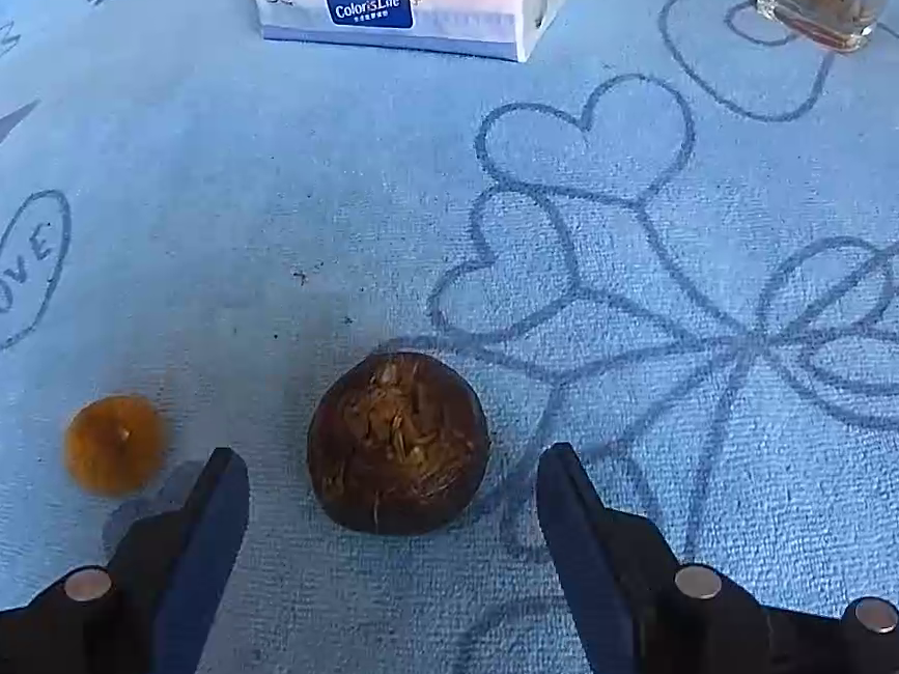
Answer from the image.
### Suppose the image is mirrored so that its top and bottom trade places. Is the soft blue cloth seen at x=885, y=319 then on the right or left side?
right

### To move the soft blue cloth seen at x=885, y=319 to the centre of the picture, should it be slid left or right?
left

